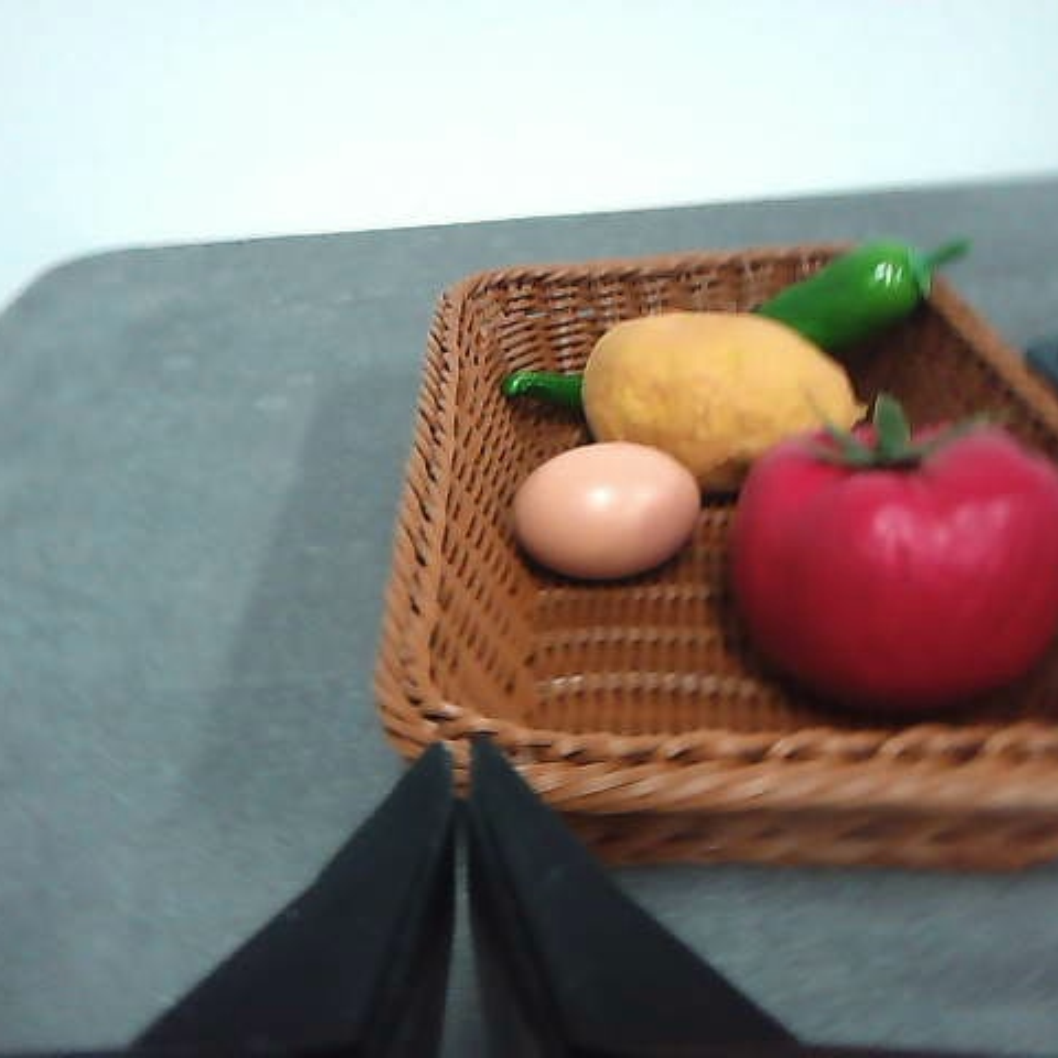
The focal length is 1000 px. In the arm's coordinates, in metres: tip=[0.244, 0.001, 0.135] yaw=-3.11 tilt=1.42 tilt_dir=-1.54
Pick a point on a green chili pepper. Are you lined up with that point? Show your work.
Green chili pepper: at (865, 287)
Going straight down, the gripper lands: below the image
Offset right in the image ≈ 0.147 m
Offset up in the image ≈ 0.271 m
Image right, in the arm's axes = (cos(yaw), sin(yaw)) = (cos(-3.11), sin(-3.11)) = (-1.000, -0.032)
Image up, in the arm's axes = (-sin(yaw), cos(yaw)) = (0.032, -1.000)
Move = offset right * image right + offset up * image up = 0.147 * (-1.000, -0.032) + 0.271 * (0.032, -1.000) = (-0.138, -0.276) m
Target = tip + move = (0.244, 0.001) + (-0.138, -0.276) = (0.106, -0.275) m
Length of the move = sqrt((-0.138)^2 + (-0.276)^2) = 0.309 m
Lined up (within 0.02 m)? 0.309 >= 0.02, so no
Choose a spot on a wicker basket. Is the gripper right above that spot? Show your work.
Wicker basket: at (468, 638)
Going straight down, the gripper lands: below the image
Offset right in the image ≈ -0.001 m
Offset up in the image ≈ 0.122 m
Image right, in the arm's axes = (cos(yaw), sin(yaw)) = (cos(-3.11), sin(-3.11)) = (-1.000, -0.032)
Image up, in the arm's axes = (-sin(yaw), cos(yaw)) = (0.032, -1.000)
Move = offset right * image right + offset up * image up = -0.001 * (-1.000, -0.032) + 0.122 * (0.032, -1.000) = (0.005, -0.122) m
Target = tip + move = (0.244, 0.001) + (0.005, -0.122) = (0.249, -0.121) m
Length of the move = sqrt(0.005^2 + (-0.122)^2) = 0.122 m
Lined up (within 0.02 m)? 0.122 >= 0.02, so no
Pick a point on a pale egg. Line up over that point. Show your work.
Pale egg: at (605, 510)
Going straight down, the gripper lands: below the image
Offset right in the image ≈ 0.040 m
Offset up in the image ≈ 0.173 m
Image right, in the arm's axes = (cos(yaw), sin(yaw)) = (cos(-3.11), sin(-3.11)) = (-1.000, -0.032)
Image up, in the arm's axes = (-sin(yaw), cos(yaw)) = (0.032, -1.000)
Move = offset right * image right + offset up * image up = 0.040 * (-1.000, -0.032) + 0.173 * (0.032, -1.000) = (-0.034, -0.174) m
Target = tip + move = (0.244, 0.001) + (-0.034, -0.174) = (0.210, -0.173) m
Length of the move = sqrt((-0.034)^2 + (-0.174)^2) = 0.177 m
Already lined up (within 0.02 m)? 0.177 >= 0.02, so no
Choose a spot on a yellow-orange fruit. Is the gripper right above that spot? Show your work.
Yellow-orange fruit: at (719, 393)
Going straight down, the gripper lands: below the image
Offset right in the image ≈ 0.083 m
Offset up in the image ≈ 0.214 m
Image right, in the arm's axes = (cos(yaw), sin(yaw)) = (cos(-3.11), sin(-3.11)) = (-1.000, -0.032)
Image up, in the arm's axes = (-sin(yaw), cos(yaw)) = (0.032, -1.000)
Move = offset right * image right + offset up * image up = 0.083 * (-1.000, -0.032) + 0.214 * (0.032, -1.000) = (-0.076, -0.217) m
Target = tip + move = (0.244, 0.001) + (-0.076, -0.217) = (0.168, -0.216) m
Length of the move = sqrt((-0.076)^2 + (-0.217)^2) = 0.230 m
Lined up (within 0.02 m)? 0.230 >= 0.02, so no
